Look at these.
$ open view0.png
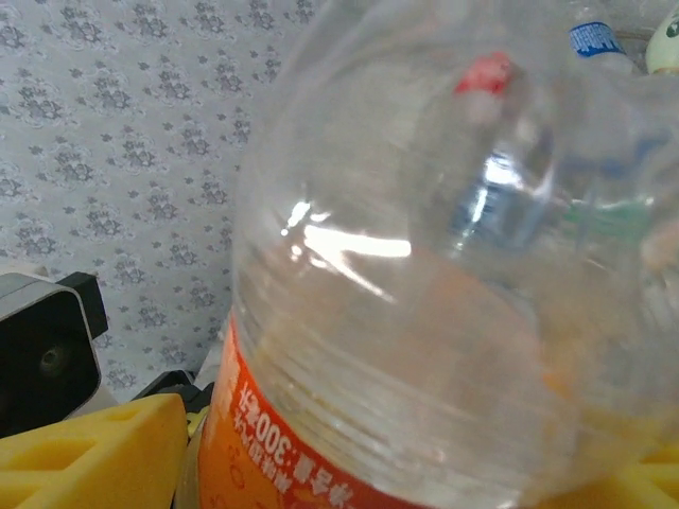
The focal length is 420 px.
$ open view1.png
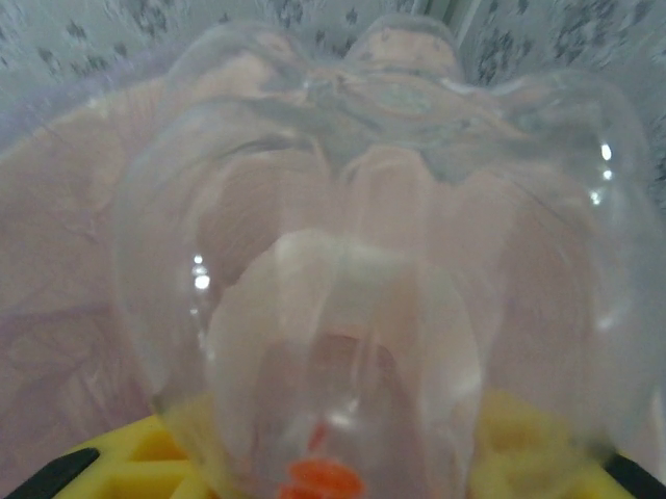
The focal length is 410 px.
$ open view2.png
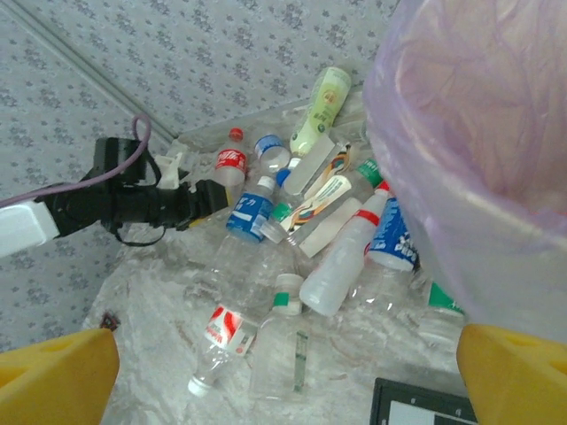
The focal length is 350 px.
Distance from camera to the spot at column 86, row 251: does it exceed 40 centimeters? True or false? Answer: true
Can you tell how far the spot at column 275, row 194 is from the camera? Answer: 64.7 centimeters
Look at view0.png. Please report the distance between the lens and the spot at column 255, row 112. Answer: 70.1 centimeters
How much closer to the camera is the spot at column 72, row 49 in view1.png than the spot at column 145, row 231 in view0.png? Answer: 32.4 centimeters
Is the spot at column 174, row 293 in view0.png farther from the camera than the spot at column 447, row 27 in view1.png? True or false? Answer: true
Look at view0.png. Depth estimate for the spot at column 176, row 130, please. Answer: 63.8 centimeters
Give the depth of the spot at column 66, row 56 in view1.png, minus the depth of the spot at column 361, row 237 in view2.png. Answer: -11.9 centimeters
